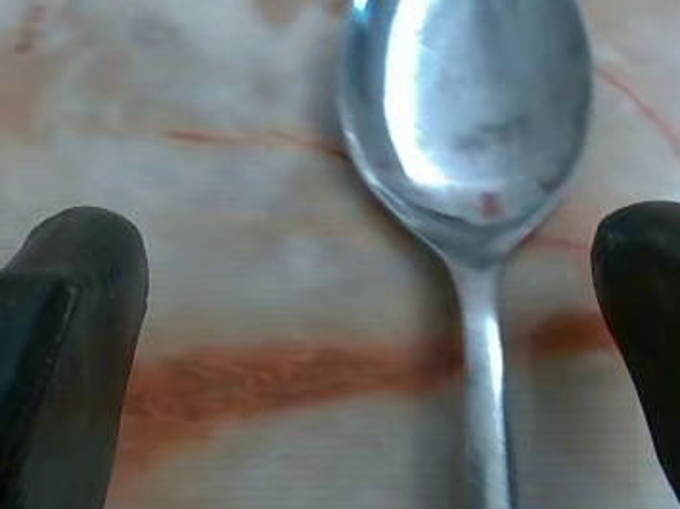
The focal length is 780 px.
Which sits further from the lens, the spot at (608, 236) or the metal spoon near (466, 66)?
(1) the spot at (608, 236) (2) the metal spoon near (466, 66)
2
What distance is there between the spot at (152, 87) and the metal spoon near (466, 66)?
(1) 5.7 cm (2) 19.7 cm (3) 3.1 cm (4) 10.6 cm
1
Depth reading at the spot at (10, 154)?
(1) 6.4 cm (2) 1.4 cm (3) 3.0 cm (4) 13.6 cm
4
Please report the distance between the lens and the spot at (234, 194).
(1) 3.2 cm (2) 5.1 cm (3) 13.0 cm (4) 8.2 cm
3
Looking at this photo, is the spot at (629, 475) or the spot at (96, 23) farther from where the picture was taken?
(1) the spot at (96, 23) (2) the spot at (629, 475)
1
How far does the spot at (152, 87) lie from the point of view of this shot?
(1) 14.1 cm (2) 28.3 cm (3) 56.7 cm
1
